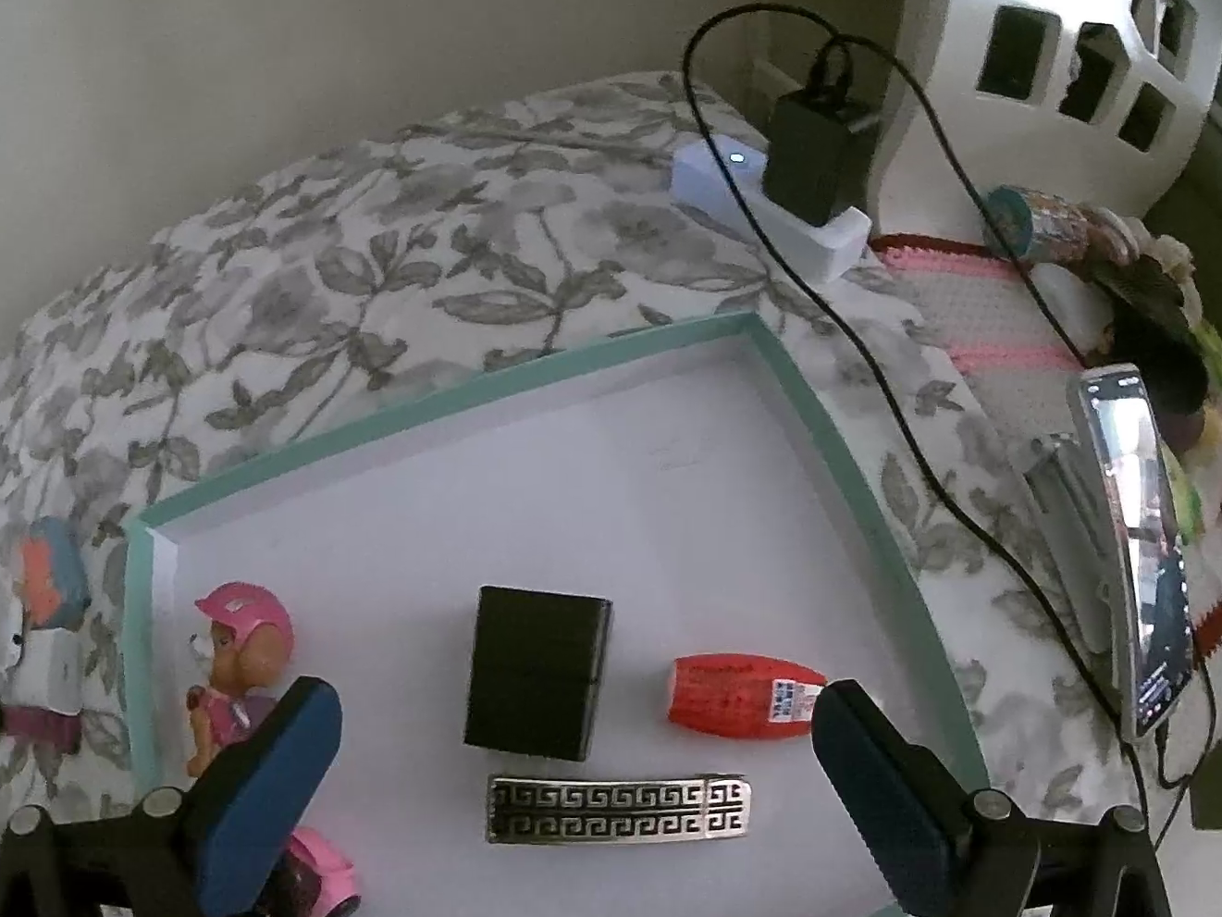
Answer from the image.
Question: To reach the patterned metal hair clip, does the black charger need to go left or right, judging by the image?
Answer: left

Question: Which way does the black charger have to go in the picture to reach the red bottle? Up or down?
Answer: down

Question: i want the black box located at (539, 674) where the black charger located at (815, 151) is. how far left/right, up/down and forward/back in camera terms? Measure in mm.
Answer: 125 to the right; 220 up; 44 forward

Question: If the black box located at (539, 674) were picked up and set down at the red bottle, which way would it have moved across the image: left or right?
Answer: right

Question: In image coordinates, must the patterned metal hair clip move up or down to reach the black charger?
Answer: up

